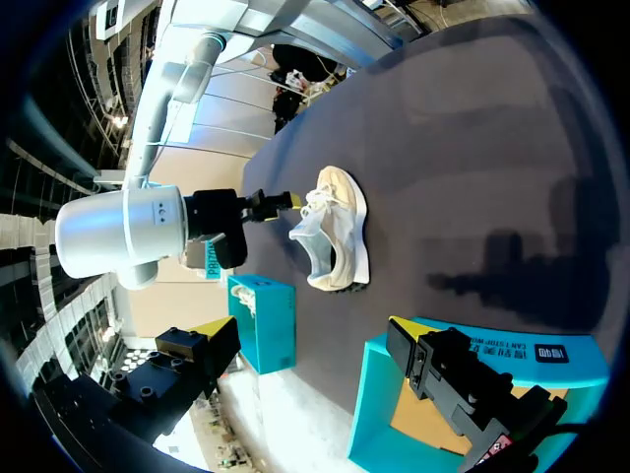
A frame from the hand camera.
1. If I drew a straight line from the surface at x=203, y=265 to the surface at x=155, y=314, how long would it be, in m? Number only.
1.174
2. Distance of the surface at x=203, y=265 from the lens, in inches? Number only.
71.1
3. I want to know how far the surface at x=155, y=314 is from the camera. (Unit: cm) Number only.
194.8
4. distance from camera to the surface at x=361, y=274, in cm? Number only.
41.7
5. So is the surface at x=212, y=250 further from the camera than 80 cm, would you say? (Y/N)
Y
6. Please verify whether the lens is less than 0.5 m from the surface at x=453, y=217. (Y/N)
Y
